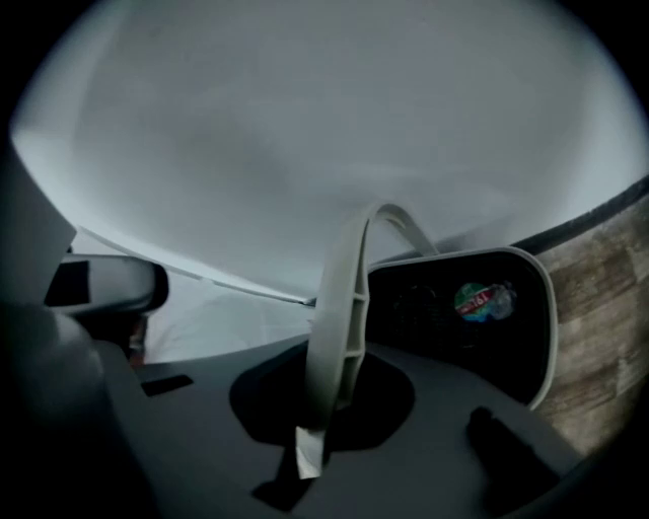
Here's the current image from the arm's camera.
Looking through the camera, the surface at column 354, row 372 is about 0.073 meters away.
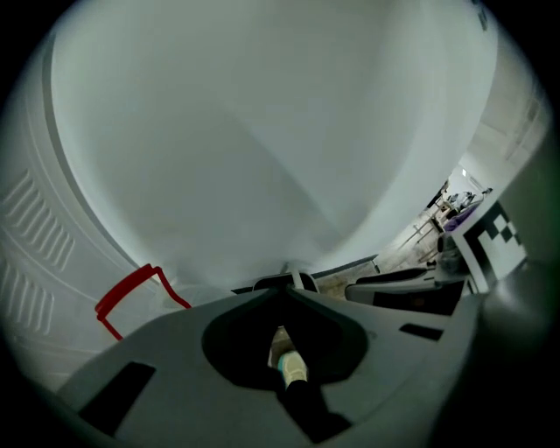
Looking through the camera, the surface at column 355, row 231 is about 0.389 meters away.
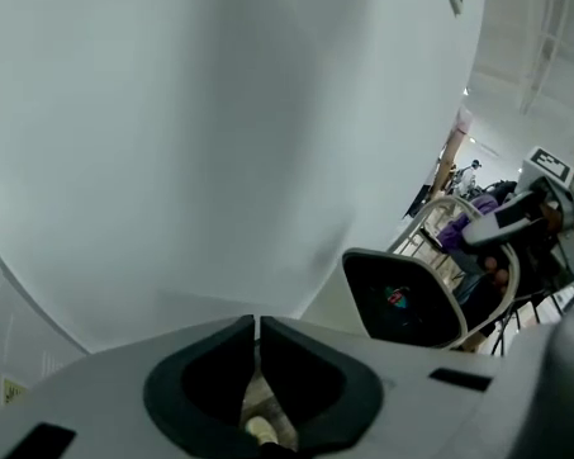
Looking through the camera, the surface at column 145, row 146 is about 0.146 meters away.
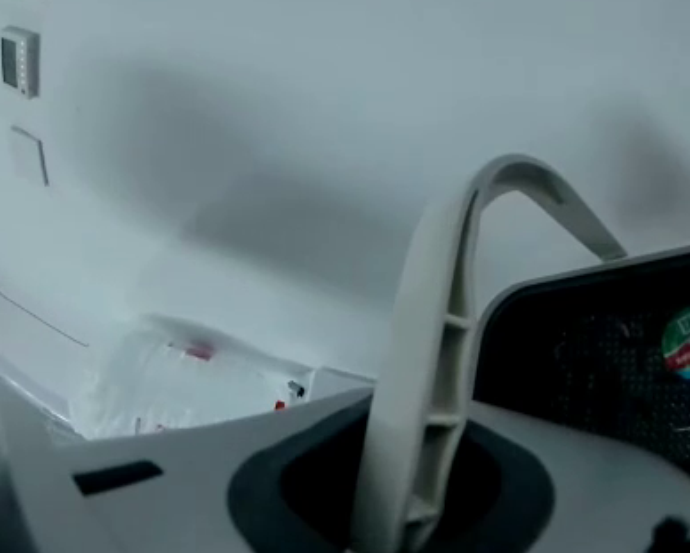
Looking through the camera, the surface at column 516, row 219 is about 0.263 meters away.
